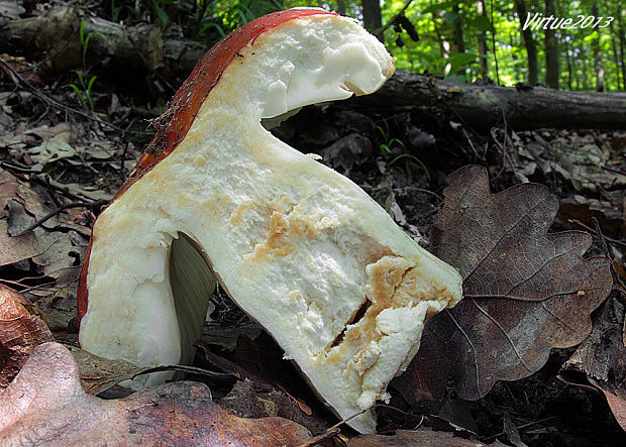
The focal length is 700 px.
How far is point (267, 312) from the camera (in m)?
0.217
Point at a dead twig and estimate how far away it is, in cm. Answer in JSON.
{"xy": [60, 210], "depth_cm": 30.7}
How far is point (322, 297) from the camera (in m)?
0.218
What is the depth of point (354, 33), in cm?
23.5
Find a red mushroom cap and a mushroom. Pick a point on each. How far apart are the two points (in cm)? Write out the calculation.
Red mushroom cap: at (192, 105), depth ≈ 22.9 cm
Mushroom: at (264, 223), depth ≈ 22.4 cm
Difference across the image ≈ 4.5 cm
Depth difference = 22.9 - 22.4 = 0.5 cm
Total distance = sqrt(difference across the image^2 + depth difference^2) = sqrt(4.5^2 + 0.5^2) = 4.5 cm
